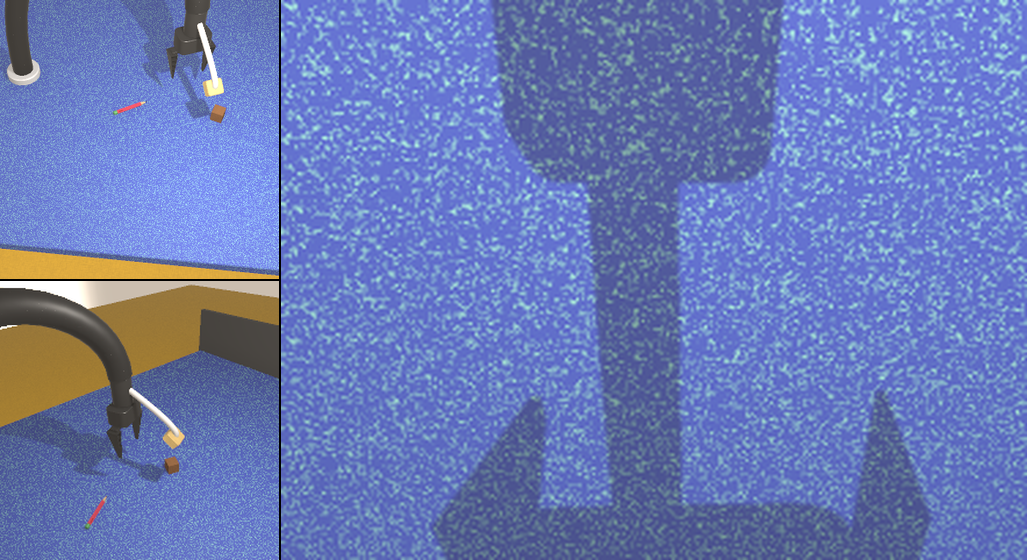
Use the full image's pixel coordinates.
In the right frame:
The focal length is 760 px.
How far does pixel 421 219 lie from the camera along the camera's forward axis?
0.605 feet

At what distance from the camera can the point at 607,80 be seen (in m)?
0.16

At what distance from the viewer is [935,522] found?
254 mm

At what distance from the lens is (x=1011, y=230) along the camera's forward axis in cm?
17.6
